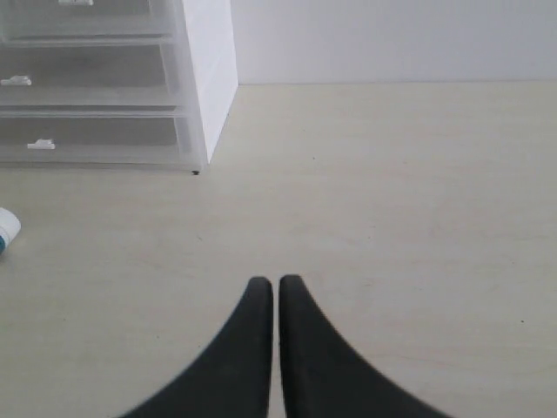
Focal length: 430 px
> What distance is the spot at column 441, row 283 from the camera at in centimeters?
33.9 centimetres.
> Give the depth of the spot at column 346, row 138 relative to the camera. In centimeters, please.
53.2 centimetres.
> Depth of the spot at column 480, row 286 from the viewer in centimeters?
33.6 centimetres.
> Which sits further from the lens, the spot at column 460, row 217 or the spot at column 22, row 340?
The spot at column 460, row 217.
> the depth at the spot at column 203, row 272 in centimeters?
36.0 centimetres.
> Tell me if the spot at column 302, row 403 is beyond 3 centimetres from the camera. (yes/no)
Yes.
